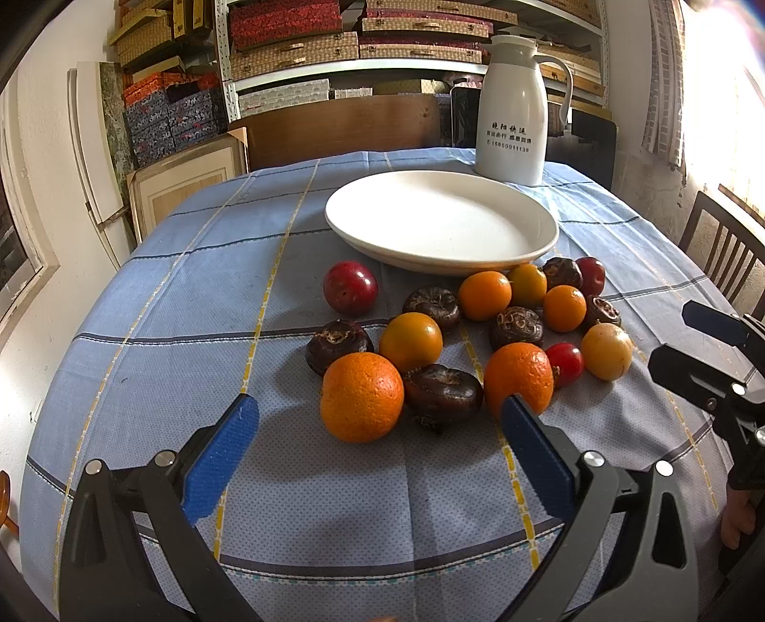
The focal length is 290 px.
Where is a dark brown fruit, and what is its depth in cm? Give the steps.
Pixel: (341, 338)
Opposite edges: (306, 358), (365, 331)
Size in pixels = sqrt((365 - 306)^2 + (358 - 331)^2) = 65 px
Physical size ≈ 4.2 cm
Distance from the camera = focal length * physical size / size in pixels = 290 * 4.2 / 65 = 18.7 cm
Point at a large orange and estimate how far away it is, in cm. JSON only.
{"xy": [362, 389], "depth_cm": 13.1}
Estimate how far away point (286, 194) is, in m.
0.462
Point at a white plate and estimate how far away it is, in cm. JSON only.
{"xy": [420, 221], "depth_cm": 32.9}
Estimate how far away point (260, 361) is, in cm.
19.9
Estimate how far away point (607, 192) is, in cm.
42.7
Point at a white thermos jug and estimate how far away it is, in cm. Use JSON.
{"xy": [511, 141], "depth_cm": 41.3}
